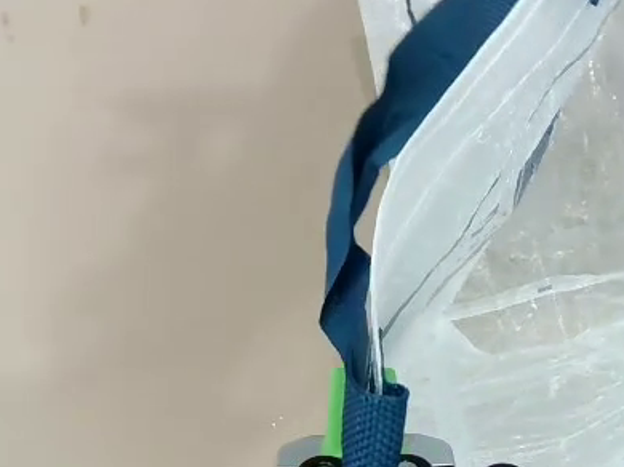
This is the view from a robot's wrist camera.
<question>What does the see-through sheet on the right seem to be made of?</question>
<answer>Clear plastic</answer>
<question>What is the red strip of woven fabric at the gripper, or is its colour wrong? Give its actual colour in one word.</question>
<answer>Blue</answer>
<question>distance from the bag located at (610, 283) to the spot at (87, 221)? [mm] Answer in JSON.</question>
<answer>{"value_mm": 345}</answer>
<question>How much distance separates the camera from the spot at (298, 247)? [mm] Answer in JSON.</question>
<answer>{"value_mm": 363}</answer>
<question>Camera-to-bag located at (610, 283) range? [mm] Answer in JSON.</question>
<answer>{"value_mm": 349}</answer>
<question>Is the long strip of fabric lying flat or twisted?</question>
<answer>Twisted</answer>
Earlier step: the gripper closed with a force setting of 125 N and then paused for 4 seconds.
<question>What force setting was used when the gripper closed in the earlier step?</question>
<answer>The gripper closed with a force setting of 125 N.</answer>
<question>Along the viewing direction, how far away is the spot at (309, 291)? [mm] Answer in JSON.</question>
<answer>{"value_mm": 369}</answer>
